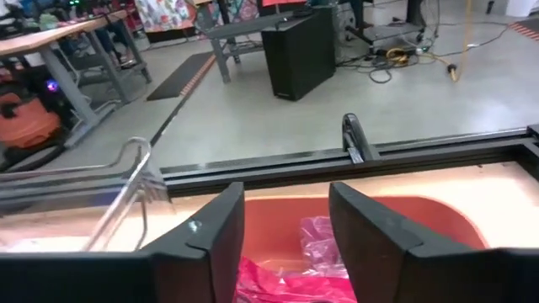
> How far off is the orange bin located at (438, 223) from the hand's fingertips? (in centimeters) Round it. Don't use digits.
Eleven centimetres
